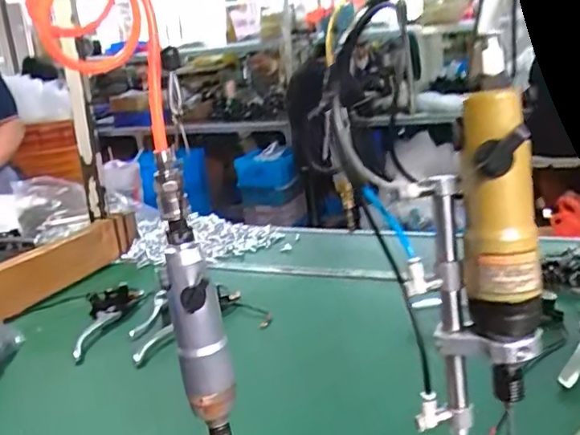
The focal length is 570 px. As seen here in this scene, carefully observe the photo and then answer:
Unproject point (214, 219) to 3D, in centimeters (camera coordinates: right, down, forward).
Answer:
(-17.0, 0.5, 127.8)

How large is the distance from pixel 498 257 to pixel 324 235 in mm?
960

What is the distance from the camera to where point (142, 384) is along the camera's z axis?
0.769 m

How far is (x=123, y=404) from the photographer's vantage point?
75.7 centimetres

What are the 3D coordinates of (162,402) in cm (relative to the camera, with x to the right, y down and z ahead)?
(-17.3, 25.2, 76.9)

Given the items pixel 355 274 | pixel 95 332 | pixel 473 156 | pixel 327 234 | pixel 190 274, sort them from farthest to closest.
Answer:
pixel 327 234
pixel 355 274
pixel 95 332
pixel 190 274
pixel 473 156

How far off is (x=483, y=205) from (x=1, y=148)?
66.48 inches

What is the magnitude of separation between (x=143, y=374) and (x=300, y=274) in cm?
39.4

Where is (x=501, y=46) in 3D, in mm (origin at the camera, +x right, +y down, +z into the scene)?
(115, -93, 308)

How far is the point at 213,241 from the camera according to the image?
1.234 m

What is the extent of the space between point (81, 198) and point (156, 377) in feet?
2.439

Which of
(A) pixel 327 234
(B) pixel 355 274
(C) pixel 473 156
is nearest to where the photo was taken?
(C) pixel 473 156

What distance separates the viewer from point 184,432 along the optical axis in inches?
31.07

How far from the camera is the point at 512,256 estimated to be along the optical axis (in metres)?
0.308

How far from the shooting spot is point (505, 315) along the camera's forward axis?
313 millimetres

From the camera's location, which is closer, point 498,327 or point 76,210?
point 498,327

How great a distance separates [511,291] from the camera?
0.311 metres

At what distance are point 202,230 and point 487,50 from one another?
973 mm

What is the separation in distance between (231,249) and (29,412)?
0.565 meters

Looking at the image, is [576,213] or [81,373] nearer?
[81,373]

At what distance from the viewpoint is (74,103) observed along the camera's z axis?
1.127 meters

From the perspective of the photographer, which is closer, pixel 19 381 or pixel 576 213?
pixel 19 381

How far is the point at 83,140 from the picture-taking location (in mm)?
1163
